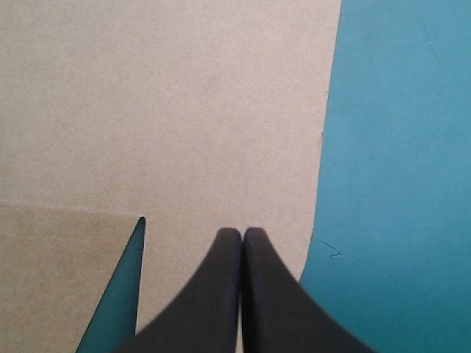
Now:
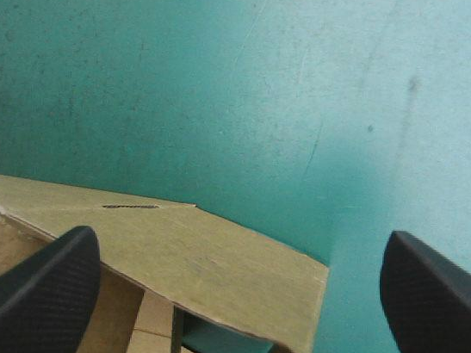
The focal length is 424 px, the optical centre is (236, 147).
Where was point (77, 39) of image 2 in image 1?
out of view
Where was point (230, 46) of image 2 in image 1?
out of view
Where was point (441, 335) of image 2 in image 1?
on the gripper
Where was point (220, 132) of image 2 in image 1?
out of view
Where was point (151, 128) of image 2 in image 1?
out of view
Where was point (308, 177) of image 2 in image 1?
out of view
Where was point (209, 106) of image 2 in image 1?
out of view
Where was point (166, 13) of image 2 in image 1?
out of view
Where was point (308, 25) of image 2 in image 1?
out of view
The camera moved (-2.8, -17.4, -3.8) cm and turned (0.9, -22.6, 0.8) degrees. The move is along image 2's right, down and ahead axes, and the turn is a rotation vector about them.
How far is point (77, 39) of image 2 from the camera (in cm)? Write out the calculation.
Match in image 1: out of view, so can't triangulate
Estimated depth ≈ 33.5 cm
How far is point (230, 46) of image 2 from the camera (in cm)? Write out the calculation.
Match in image 1: out of view, so can't triangulate
Estimated depth ≈ 30.6 cm
